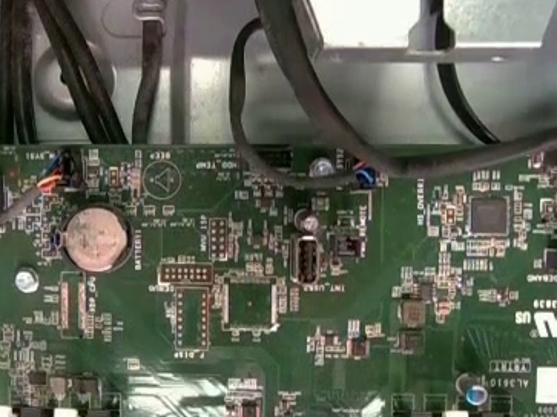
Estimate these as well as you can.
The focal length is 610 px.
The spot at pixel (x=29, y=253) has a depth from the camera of 18.7 cm.
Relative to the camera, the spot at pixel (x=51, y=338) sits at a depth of 18.8 cm.
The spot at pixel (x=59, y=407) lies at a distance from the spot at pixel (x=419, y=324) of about 11.8 cm.
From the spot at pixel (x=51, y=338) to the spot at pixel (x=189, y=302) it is 4.7 cm.
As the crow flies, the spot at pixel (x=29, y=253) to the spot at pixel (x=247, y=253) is 7.0 cm.
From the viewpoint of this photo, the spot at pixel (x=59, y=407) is 18.7 cm away.
